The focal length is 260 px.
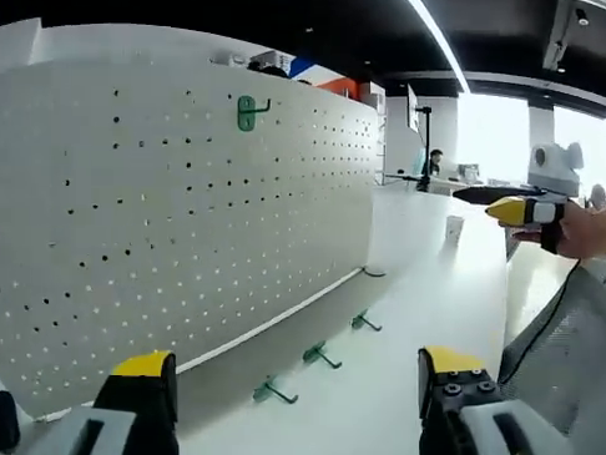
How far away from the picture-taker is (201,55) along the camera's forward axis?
2366mm

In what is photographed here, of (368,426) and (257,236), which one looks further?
(257,236)

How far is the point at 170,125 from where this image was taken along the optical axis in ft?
0.739

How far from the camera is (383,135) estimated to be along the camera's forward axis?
494.5 cm

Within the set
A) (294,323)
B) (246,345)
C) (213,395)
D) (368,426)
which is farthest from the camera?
(294,323)

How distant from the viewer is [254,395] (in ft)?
0.852

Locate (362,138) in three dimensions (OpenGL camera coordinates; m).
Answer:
(0.120, 0.178, -0.502)

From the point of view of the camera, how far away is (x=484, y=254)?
2.260 ft

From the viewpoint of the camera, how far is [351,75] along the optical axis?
4252 mm

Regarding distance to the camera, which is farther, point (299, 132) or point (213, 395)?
point (299, 132)

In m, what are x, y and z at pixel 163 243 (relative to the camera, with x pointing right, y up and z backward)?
(-0.145, -0.017, -0.249)

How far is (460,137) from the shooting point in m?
4.498

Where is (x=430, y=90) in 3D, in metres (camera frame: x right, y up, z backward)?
(2.730, 2.907, -4.578)

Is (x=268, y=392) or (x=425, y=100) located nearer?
(x=268, y=392)

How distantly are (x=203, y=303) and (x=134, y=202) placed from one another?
0.498 feet

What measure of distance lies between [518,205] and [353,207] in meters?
0.337

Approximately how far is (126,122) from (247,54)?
133.22 inches

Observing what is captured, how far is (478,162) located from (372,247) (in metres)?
5.133

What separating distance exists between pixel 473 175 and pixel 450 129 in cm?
185.7

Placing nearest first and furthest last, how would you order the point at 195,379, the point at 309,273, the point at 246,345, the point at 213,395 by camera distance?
the point at 213,395
the point at 195,379
the point at 246,345
the point at 309,273

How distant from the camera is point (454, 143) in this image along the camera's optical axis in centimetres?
459.6

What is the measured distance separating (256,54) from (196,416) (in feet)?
11.997

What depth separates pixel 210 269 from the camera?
11.82 inches
